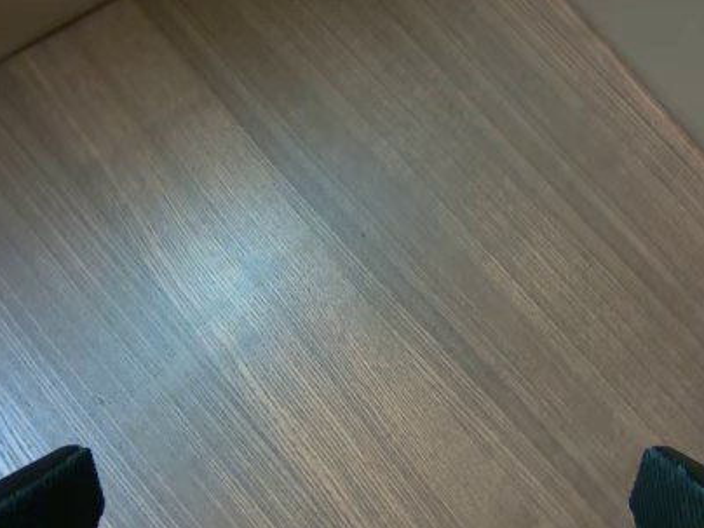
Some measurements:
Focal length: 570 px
Depth to pixel (74,133), please.
A: 0.402 m B: 0.102 m C: 0.202 m D: 0.051 m
Answer: A
What's the camera's distance to pixel (415,229)?
A: 0.401 m B: 0.732 m C: 0.219 m D: 0.120 m
Answer: A
Is the gap between the camera and pixel (605,171) smaller than 0.2 m?
A: No B: Yes
Answer: A
